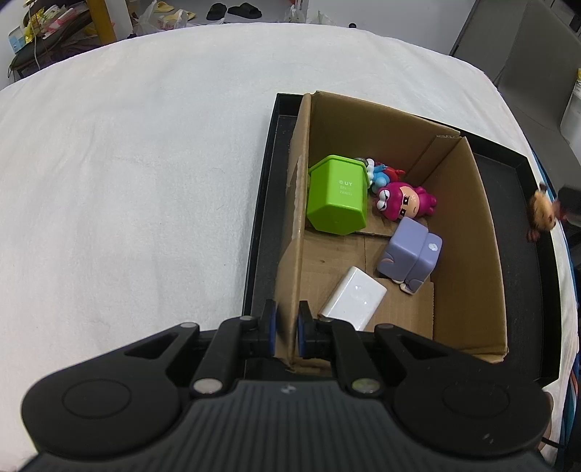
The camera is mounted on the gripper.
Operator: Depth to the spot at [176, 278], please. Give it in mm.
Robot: 242 mm
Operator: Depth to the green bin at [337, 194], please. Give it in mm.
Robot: 207 mm
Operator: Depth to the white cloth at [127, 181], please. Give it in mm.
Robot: 279 mm
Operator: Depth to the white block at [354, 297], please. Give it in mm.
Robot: 205 mm
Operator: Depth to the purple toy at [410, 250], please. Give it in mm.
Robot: 203 mm
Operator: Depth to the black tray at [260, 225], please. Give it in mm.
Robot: 261 mm
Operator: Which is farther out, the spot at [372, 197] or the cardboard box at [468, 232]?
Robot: the spot at [372, 197]
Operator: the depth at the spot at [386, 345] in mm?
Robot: 81 mm
